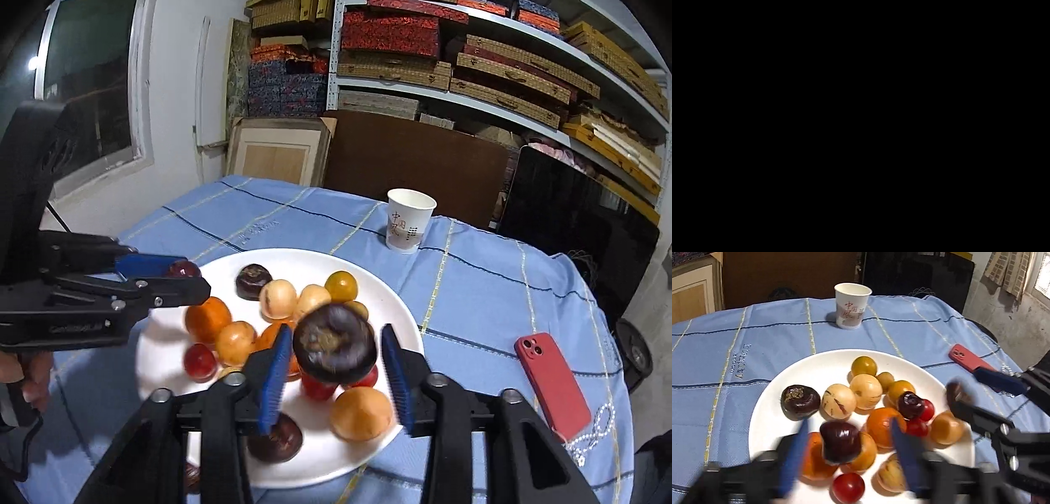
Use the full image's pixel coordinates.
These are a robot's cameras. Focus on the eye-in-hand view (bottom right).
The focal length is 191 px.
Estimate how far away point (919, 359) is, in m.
0.349
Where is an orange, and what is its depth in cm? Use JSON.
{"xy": [815, 463], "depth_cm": 14.9}
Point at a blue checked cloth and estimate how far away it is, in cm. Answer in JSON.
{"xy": [697, 361], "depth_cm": 26.8}
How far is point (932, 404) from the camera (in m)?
0.224
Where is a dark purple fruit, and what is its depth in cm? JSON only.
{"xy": [841, 442], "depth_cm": 11.5}
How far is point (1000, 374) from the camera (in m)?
0.141
